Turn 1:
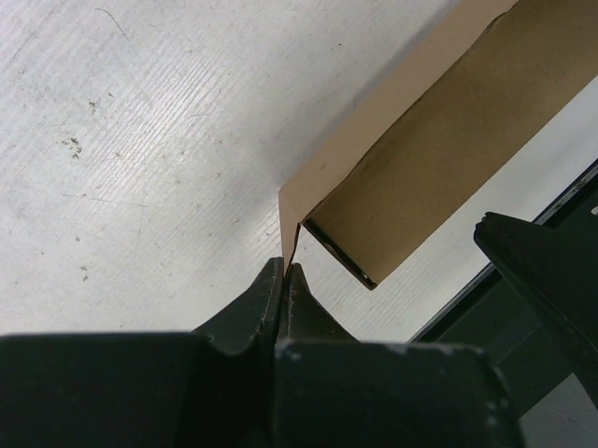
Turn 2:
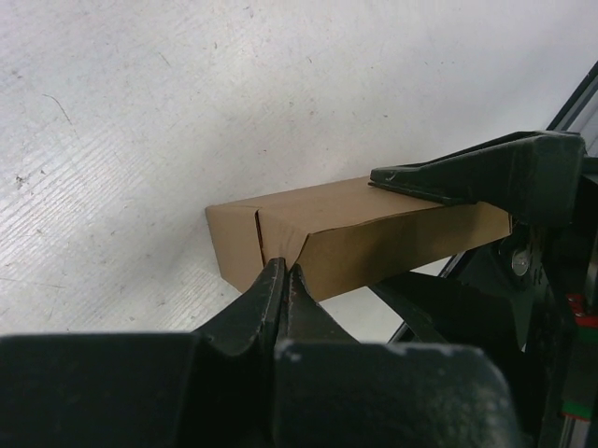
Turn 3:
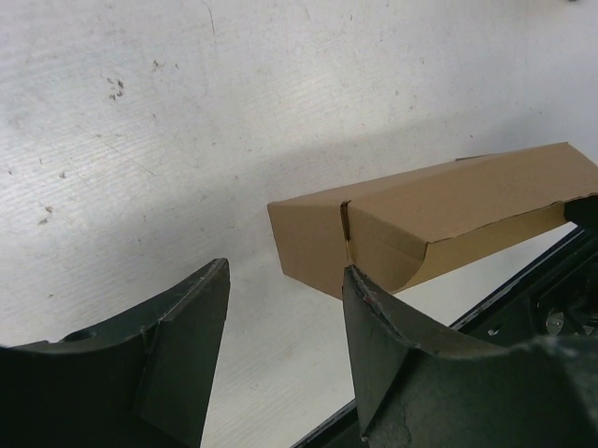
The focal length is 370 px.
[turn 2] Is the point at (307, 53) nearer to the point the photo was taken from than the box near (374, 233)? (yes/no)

No.

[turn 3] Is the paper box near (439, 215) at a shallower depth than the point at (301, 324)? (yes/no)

Yes.

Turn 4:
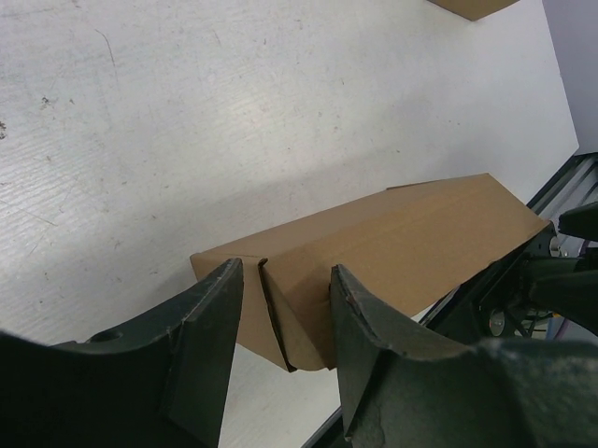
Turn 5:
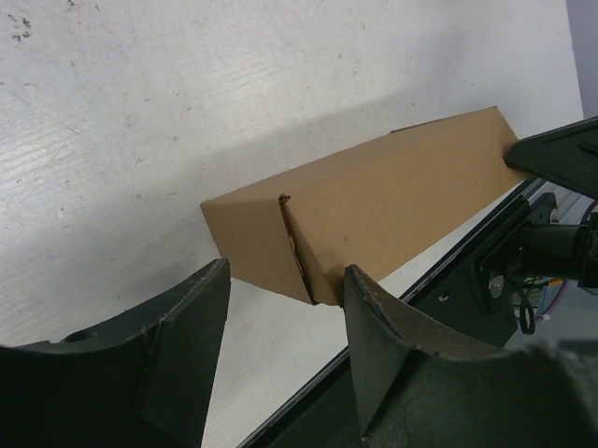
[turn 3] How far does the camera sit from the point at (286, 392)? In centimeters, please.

26.2 cm.

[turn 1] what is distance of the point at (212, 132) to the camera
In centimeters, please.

22.0 cm.

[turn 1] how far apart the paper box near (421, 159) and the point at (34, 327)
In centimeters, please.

25.5 cm.

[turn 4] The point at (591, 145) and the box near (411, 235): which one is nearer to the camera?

The box near (411, 235).

